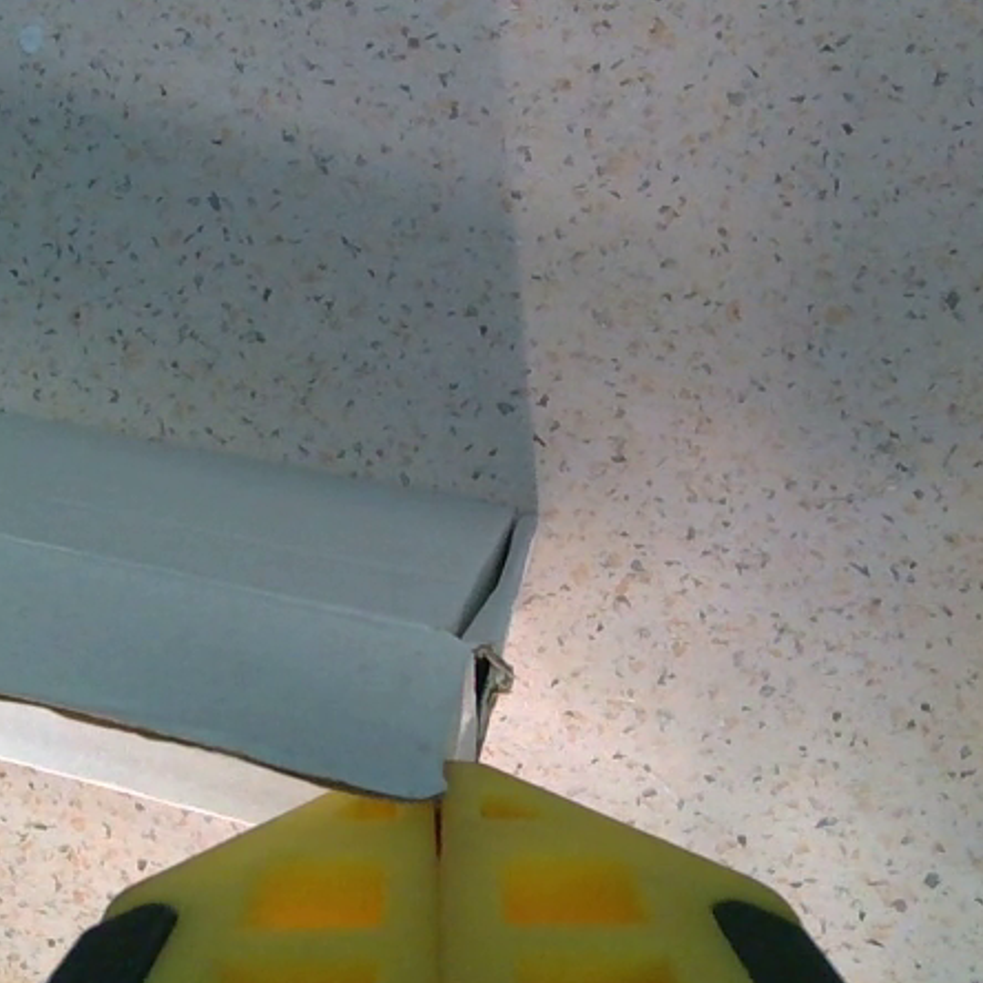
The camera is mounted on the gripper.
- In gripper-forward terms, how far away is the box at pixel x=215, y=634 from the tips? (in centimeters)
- 1.8 centimeters
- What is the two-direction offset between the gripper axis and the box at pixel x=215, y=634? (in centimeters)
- 2.7 centimeters left, 1.0 centimeters up
